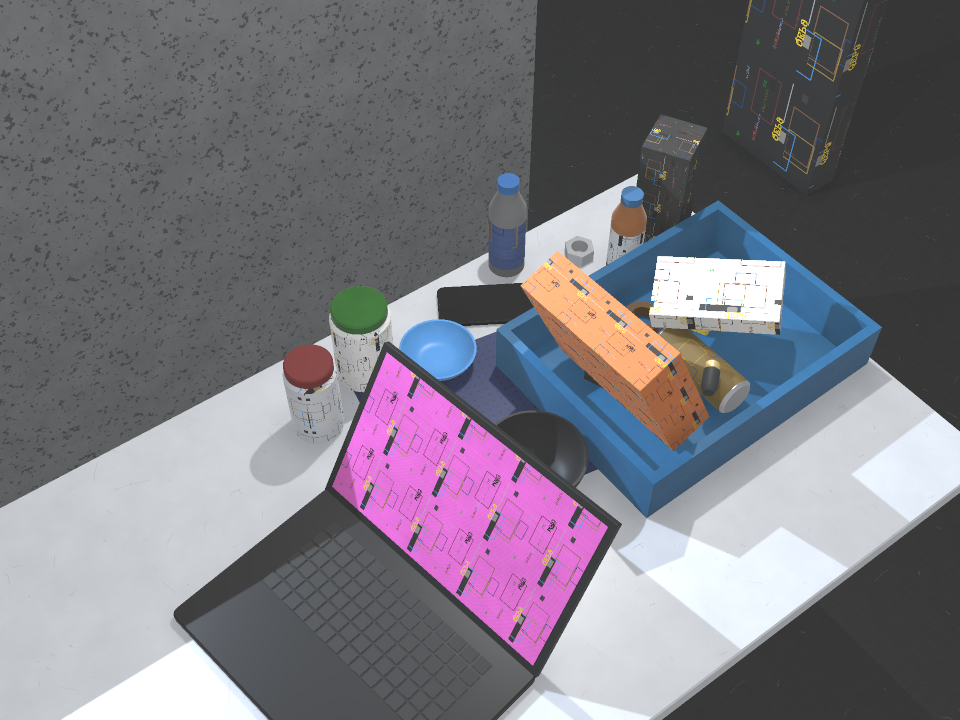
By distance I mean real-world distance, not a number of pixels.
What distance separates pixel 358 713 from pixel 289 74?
88.9 cm

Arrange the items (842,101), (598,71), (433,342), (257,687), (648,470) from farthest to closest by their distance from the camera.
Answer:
(598,71), (842,101), (433,342), (648,470), (257,687)

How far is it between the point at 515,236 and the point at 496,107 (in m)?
0.44

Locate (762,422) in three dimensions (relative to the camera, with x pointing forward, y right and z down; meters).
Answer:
(1.461, 0.353, 0.078)

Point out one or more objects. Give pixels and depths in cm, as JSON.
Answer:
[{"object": "phone", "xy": [482, 303], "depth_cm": 163.1}, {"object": "bowl", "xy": [440, 347], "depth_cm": 158.6}]

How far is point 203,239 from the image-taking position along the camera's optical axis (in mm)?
1756

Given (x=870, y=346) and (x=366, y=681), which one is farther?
(x=870, y=346)

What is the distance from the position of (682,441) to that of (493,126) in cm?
78.4

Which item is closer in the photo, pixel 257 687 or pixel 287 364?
pixel 257 687

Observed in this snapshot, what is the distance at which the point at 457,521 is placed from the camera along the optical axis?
1.31 meters

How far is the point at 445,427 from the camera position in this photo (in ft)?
4.29

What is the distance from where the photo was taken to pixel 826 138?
2.71m

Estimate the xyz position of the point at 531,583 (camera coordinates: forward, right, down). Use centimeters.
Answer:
(126.5, 5.6, 24.2)

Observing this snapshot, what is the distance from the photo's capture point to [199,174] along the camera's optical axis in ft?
5.48

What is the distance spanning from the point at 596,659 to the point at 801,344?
0.55 m

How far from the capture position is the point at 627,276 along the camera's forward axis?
1614 mm

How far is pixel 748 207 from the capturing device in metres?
2.81

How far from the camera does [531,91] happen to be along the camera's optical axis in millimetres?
1997
